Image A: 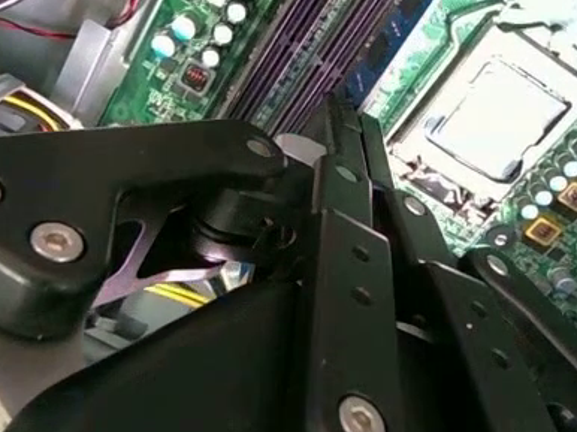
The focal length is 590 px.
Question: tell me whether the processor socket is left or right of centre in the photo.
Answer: Right.

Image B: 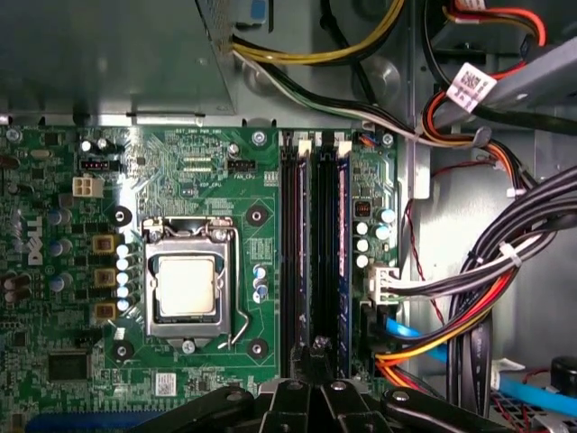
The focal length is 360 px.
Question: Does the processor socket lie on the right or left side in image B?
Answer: Left.

